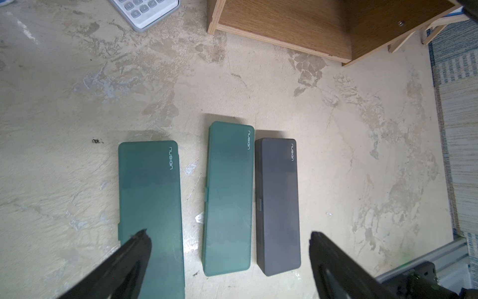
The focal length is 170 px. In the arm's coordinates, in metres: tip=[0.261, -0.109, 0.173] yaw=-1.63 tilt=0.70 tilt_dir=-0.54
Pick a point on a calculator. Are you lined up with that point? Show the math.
Calculator: at (143, 13)
Where the gripper would land, going straight down: (191, 197)
Offset right in the picture ≈ -0.075 m
Offset up in the picture ≈ 0.232 m
Picture right, in the arm's axes = (cos(yaw), sin(yaw)) = (cos(-1.63), sin(-1.63)) = (-0.059, -0.998)
Picture up, in the arm's axes = (-sin(yaw), cos(yaw)) = (0.998, -0.059)
Move = offset right × picture right + offset up × picture up = -0.075 × (-0.059, -0.998) + 0.232 × (0.998, -0.059) = (0.236, 0.061) m
New position = tip + move = (0.261, -0.109) + (0.236, 0.061) = (0.497, -0.048) m
Distance to move = √(0.236² + 0.061²) = 0.244 m
Lined up (within 0.02 m)? 0.244 ≥ 0.02, so no
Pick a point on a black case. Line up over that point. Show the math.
Black case: at (277, 234)
Where the gripper would land, going straight down: (191, 197)
Offset right in the picture ≈ 0.128 m
Offset up in the picture ≈ -0.054 m
Picture right, in the arm's axes = (cos(yaw), sin(yaw)) = (cos(-1.63), sin(-1.63)) = (-0.059, -0.998)
Picture up, in the arm's axes = (-sin(yaw), cos(yaw)) = (0.998, -0.059)
Move = offset right × picture right + offset up × picture up = 0.128 × (-0.059, -0.998) + (-0.054) × (0.998, -0.059) = (-0.061, -0.125) m
New position = tip + move = (0.261, -0.109) + (-0.061, -0.125) = (0.200, -0.234) m
Distance to move = √((-0.061)² + (-0.125)²) = 0.139 m
Lined up before moving (within 0.02 m)? 0.139 ≥ 0.02, so no
